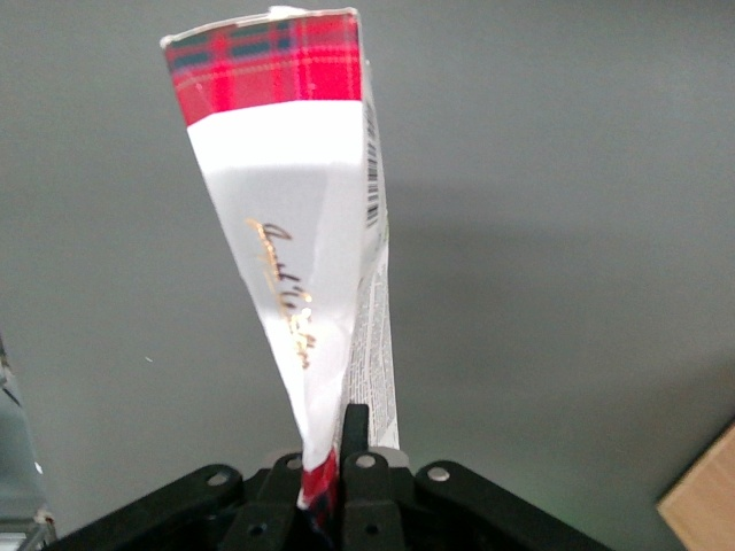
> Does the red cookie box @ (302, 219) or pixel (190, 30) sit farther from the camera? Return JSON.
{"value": "pixel (190, 30)"}
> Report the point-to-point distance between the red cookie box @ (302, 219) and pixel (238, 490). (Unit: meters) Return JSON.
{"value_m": 0.067}
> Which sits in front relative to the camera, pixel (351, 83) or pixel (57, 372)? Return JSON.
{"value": "pixel (351, 83)"}
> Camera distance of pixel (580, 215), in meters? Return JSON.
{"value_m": 0.531}
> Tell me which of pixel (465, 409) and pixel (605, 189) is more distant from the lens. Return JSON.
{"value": "pixel (465, 409)"}
